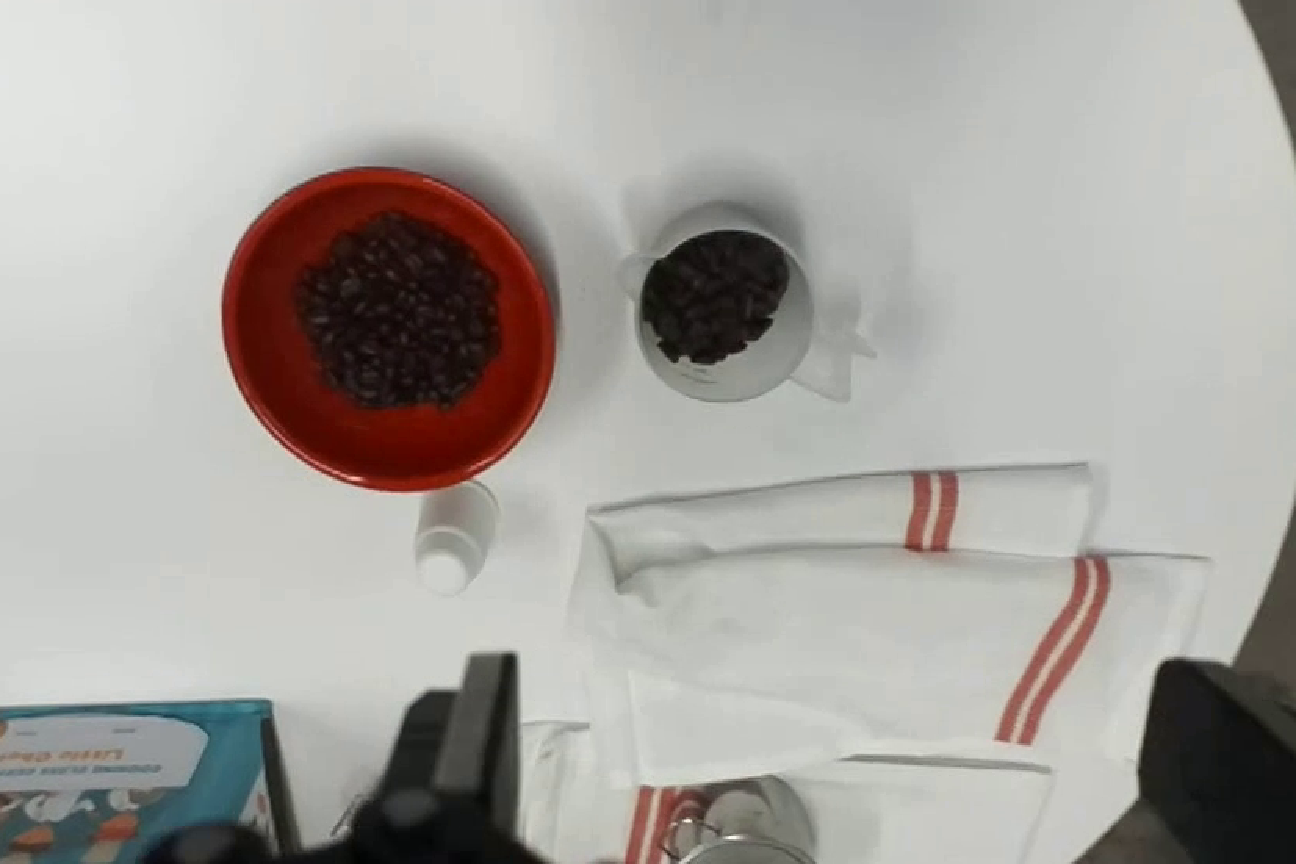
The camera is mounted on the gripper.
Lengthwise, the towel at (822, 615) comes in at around 36cm.
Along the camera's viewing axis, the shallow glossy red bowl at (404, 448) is 62cm out.
